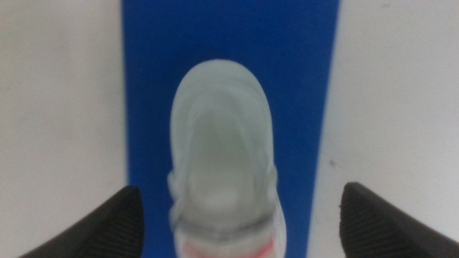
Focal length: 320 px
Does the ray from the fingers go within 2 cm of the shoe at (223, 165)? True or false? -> True
